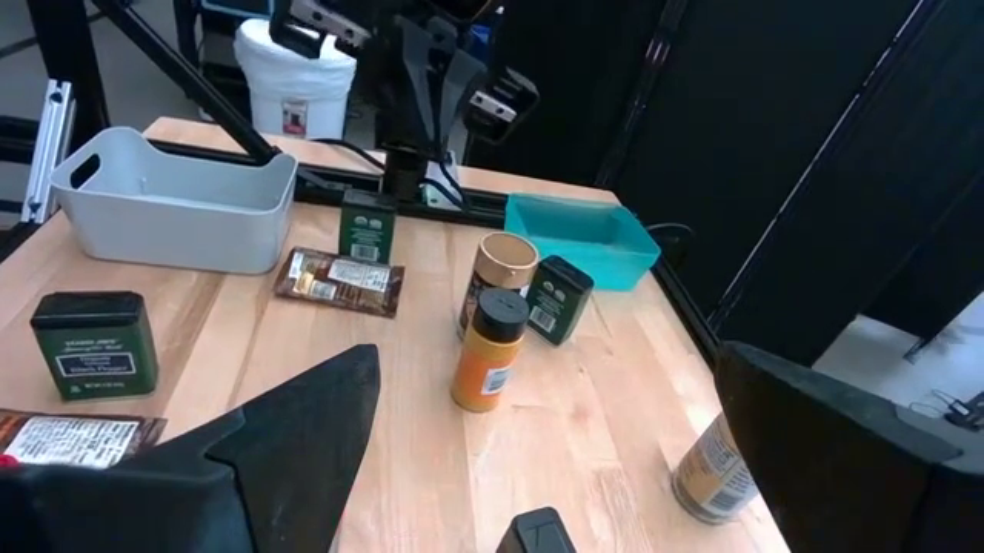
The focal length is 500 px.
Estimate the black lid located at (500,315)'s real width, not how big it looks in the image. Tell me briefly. That'd be about 39 millimeters.
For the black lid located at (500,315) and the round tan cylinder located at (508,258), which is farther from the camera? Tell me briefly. My answer is the round tan cylinder.
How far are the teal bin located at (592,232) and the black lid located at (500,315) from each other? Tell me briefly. 368 millimeters or so.
